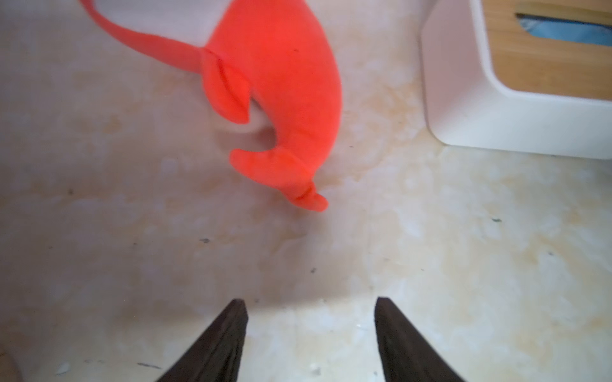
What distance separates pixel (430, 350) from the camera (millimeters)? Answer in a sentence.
From where the picture was taken, pixel (430, 350) is about 65 mm away.
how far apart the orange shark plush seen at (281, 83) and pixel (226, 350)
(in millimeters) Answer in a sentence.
The real-world distance between the orange shark plush seen at (281, 83) and pixel (226, 350) is approximately 124 mm.
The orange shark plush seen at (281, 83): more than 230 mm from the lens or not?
No.
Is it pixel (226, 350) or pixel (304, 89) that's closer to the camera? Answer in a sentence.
Of pixel (226, 350) and pixel (304, 89), the one in front from the camera's view is pixel (226, 350).
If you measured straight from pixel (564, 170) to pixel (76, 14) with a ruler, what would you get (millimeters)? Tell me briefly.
Pixel (564, 170) and pixel (76, 14) are 439 mm apart.
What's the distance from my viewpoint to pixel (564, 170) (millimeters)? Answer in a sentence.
From where the picture was taken, pixel (564, 170) is about 182 mm away.
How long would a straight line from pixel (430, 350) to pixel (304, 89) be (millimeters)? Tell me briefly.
The distance of pixel (430, 350) from pixel (304, 89) is about 126 mm.
